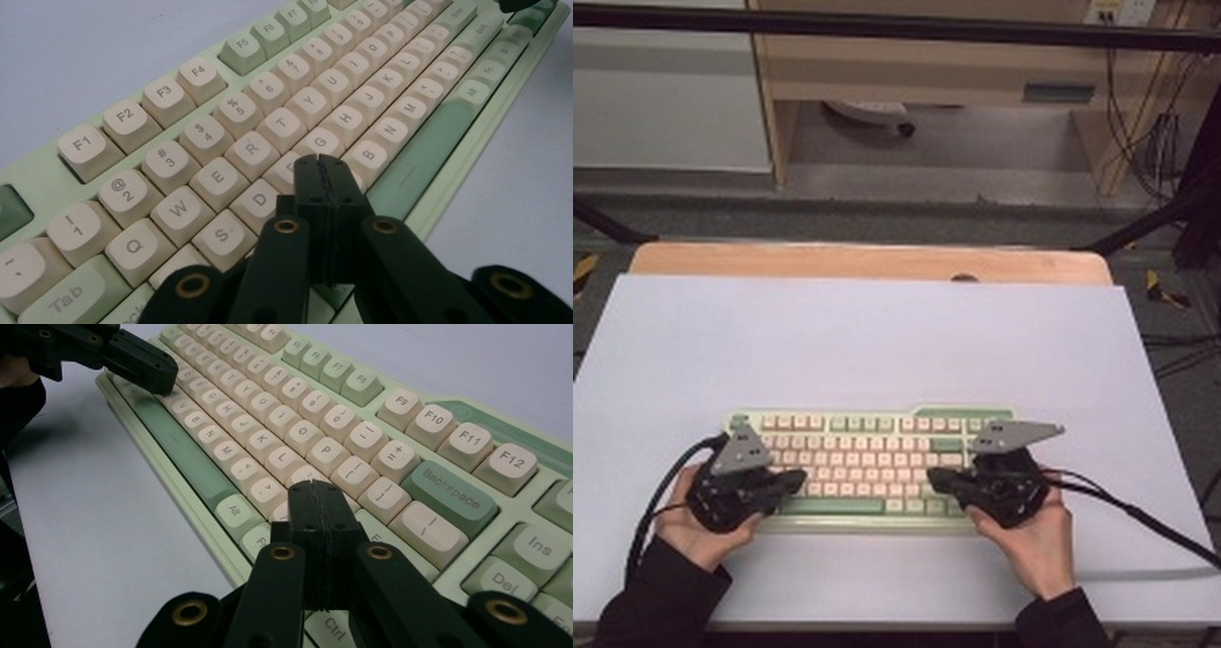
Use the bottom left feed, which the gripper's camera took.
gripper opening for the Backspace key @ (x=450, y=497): 1.8 cm
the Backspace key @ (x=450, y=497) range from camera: 12.3 cm
